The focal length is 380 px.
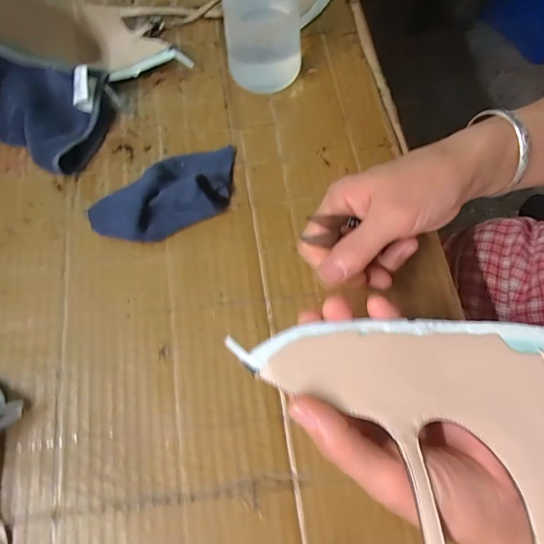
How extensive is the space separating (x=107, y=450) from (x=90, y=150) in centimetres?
23.9

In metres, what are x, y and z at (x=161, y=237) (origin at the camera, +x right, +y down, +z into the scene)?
(-0.085, -0.027, 0.290)

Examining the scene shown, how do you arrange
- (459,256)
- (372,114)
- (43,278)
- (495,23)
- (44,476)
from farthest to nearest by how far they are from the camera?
(495,23) → (459,256) → (372,114) → (43,278) → (44,476)

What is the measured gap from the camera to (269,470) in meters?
0.241

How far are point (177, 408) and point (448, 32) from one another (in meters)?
1.716

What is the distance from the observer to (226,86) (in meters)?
0.346

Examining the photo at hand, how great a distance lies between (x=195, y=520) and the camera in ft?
0.748

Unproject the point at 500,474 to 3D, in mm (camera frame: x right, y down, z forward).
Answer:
(109, 97, 180)

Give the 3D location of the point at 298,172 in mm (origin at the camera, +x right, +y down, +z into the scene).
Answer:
(22, -84, 315)

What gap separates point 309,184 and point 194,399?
18.9cm

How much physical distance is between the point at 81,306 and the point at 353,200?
0.207 meters

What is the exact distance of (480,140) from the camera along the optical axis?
0.231 m

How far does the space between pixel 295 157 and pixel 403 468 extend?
0.242 meters

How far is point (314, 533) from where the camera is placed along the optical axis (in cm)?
22.7

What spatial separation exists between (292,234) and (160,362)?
0.137 metres

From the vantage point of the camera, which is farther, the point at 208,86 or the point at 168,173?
the point at 208,86

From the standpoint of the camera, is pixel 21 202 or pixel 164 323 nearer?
pixel 164 323

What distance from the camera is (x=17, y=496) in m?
0.236

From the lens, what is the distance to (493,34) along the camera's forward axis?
139.2 cm

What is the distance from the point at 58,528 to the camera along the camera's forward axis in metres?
0.229

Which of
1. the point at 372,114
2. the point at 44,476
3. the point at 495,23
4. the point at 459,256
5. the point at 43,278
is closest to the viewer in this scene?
the point at 44,476

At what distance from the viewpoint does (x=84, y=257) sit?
0.941 feet
